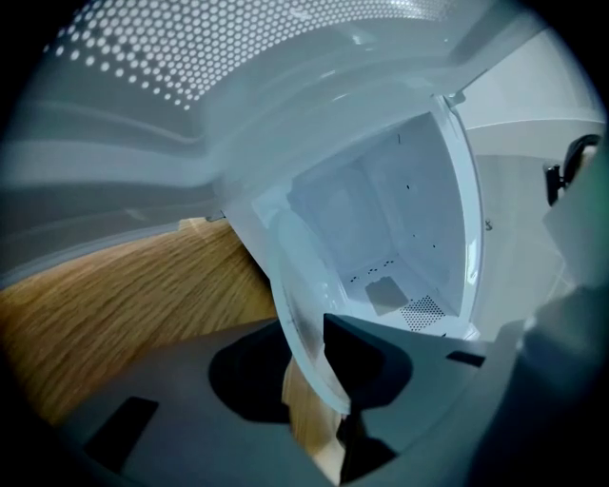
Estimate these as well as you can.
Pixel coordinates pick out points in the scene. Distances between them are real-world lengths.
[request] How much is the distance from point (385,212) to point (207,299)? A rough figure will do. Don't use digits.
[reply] thirty-seven centimetres
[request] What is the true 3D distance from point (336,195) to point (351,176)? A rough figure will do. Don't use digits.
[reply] six centimetres
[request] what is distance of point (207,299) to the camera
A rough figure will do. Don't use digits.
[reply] nine centimetres
